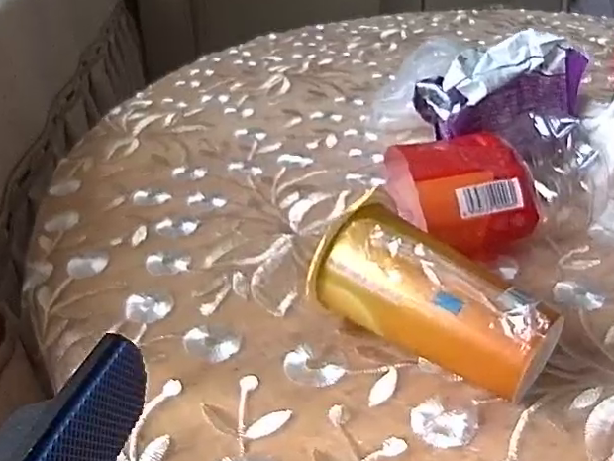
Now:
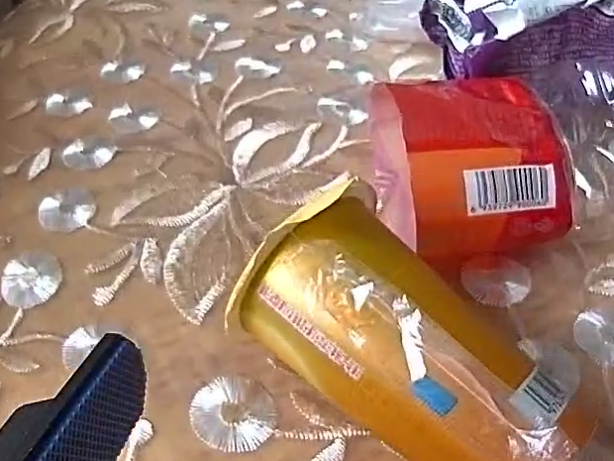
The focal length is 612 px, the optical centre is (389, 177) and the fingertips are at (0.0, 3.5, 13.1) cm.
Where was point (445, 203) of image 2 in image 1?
[445, 212]
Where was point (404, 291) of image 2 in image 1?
[420, 242]
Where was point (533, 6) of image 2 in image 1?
[490, 78]
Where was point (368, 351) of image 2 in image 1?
[405, 284]
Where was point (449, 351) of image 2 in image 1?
[455, 274]
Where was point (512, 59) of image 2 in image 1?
[484, 122]
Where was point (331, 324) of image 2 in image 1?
[378, 272]
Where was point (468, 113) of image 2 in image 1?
[453, 154]
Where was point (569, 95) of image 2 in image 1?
[527, 136]
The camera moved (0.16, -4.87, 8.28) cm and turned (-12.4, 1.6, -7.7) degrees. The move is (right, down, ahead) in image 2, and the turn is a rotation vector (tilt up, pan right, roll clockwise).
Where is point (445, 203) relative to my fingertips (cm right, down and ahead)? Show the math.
Match in image 1: (445, 212)
Lens distortion: small
Without the rotation = (445, 212) rotated by (12.4, -1.6, 7.7) degrees = (432, 85)
Parallax in y = 85 − 203 = -118 px
Pixels from centre = 85 − 177 = -92 px
Depth = (focal length × move down − pixels from centre × move ahead) ÷ parallax = (612 × (-4.87) − (-92) × 8.28) ÷ (-118) = (-2980.44 − (-761.76)) ÷ (-118) = -2218.68 ÷ (-118) = 18.8 cm
Right of the camera = (x − centre x) × depth ÷ focal length = (445 − 389) × 18.8 ÷ 612 = 1.7 cm
Down from the camera = (y − centre y) × depth ÷ focal length = (203 − 177) × 18.8 ÷ 612 = 0.8 cm
Offset = (right, down, depth) − fingertips = (1.7, 0.8, 18.8) − (0.0, 3.5, 13.1) = (1.7, -2.7, 5.7) cm
Would closing now pinch that exact spot? no
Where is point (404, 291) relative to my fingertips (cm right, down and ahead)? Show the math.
Match in image 1: (420, 242)
Lens distortion: small
Without the rotation = (420, 242) rotated by (12.4, -1.6, 7.7) degrees = (403, 112)
Parallax in y = 112 − 291 = -179 px
Pixels from centre = 112 − 177 = -65 px
Depth = (focal length × move down − pixels from centre × move ahead) ÷ parallax = (612 × (-4.87) − (-65) × 8.28) ÷ (-179) = (-2980.44 − (-538.2)) ÷ (-179) = -2442.24 ÷ (-179) = 13.6 cm
Right of the camera = (x − centre x) × depth ÷ focal length = (404 − 389) × 13.6 ÷ 612 = 0.3 cm
Down from the camera = (y − centre y) × depth ÷ focal length = (291 − 177) × 13.6 ÷ 612 = 2.5 cm
Offset = (right, down, depth) − fingertips = (0.3, 2.5, 13.6) − (0.0, 3.5, 13.1) = (0.3, -1.0, 0.5) cm
Would closing now pinch that exact spot? maybe
